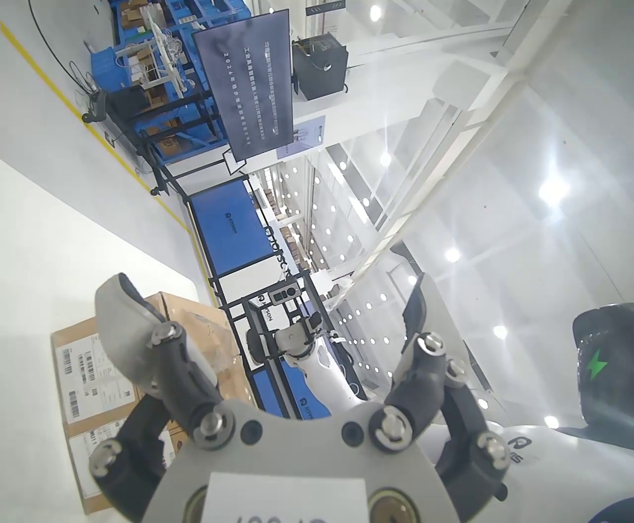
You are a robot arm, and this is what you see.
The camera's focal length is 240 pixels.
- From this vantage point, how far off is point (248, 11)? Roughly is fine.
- The range from the camera to point (248, 11) is 11 feet.
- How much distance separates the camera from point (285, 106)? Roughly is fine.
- From the look of it, point (285, 106) is 9 feet from the camera.
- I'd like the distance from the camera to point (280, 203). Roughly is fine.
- The distance from the camera to point (280, 203) comes out to 21 feet.
